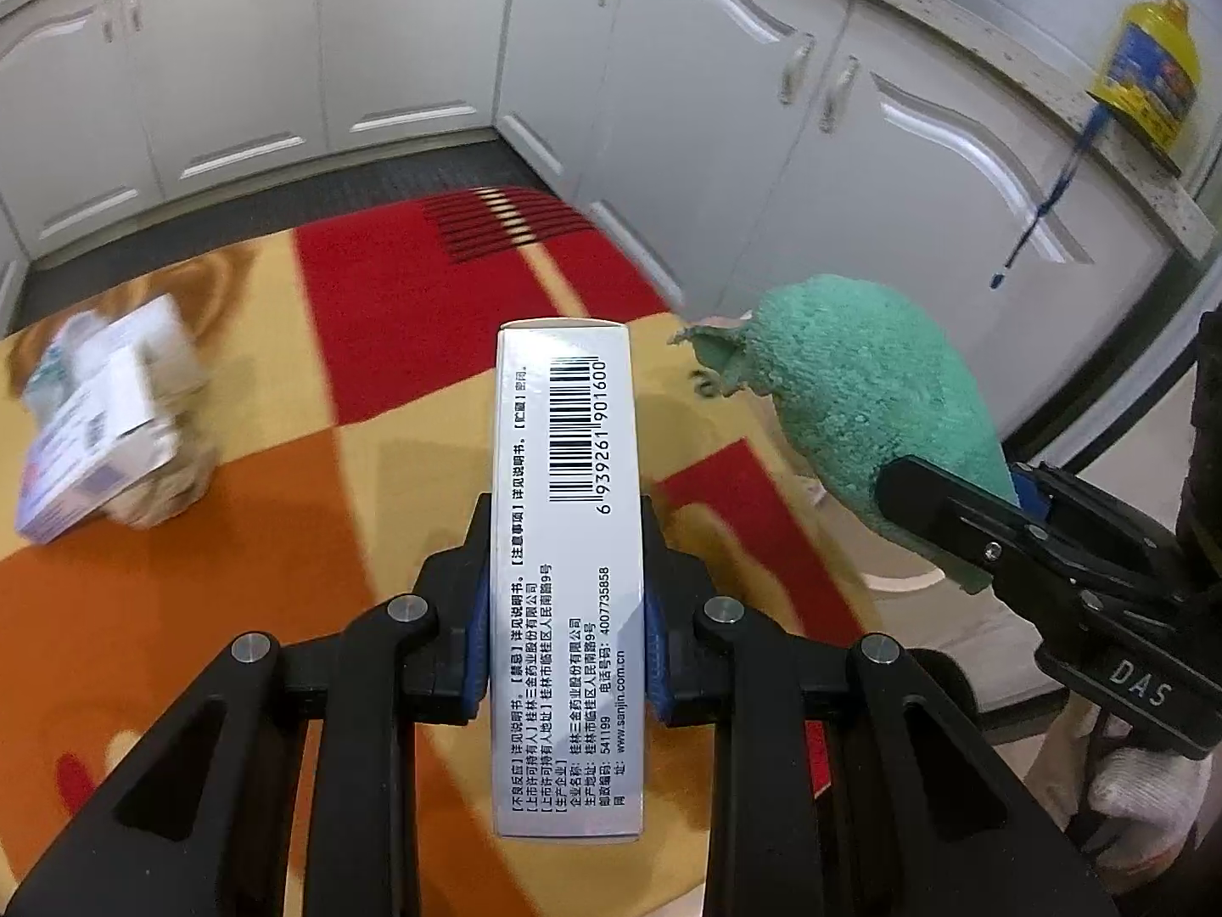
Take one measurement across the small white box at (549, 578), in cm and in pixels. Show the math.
True size ≈ 2.7 cm
Opposite edges: (491, 578), (641, 578)
Apparent size = 641 − 491 = 150 px
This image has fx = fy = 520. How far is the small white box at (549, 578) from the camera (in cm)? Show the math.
Distance = focal length × true size / apparent size = 520 × 2.7 / 150 = 9.4 cm
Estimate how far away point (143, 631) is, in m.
0.139
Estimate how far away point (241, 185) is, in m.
1.074
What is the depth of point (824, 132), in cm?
53.1
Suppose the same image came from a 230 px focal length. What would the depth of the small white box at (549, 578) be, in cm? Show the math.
Distance = focal length × true size / apparent size = 230 × 2.7 / 150 = 4.1 cm
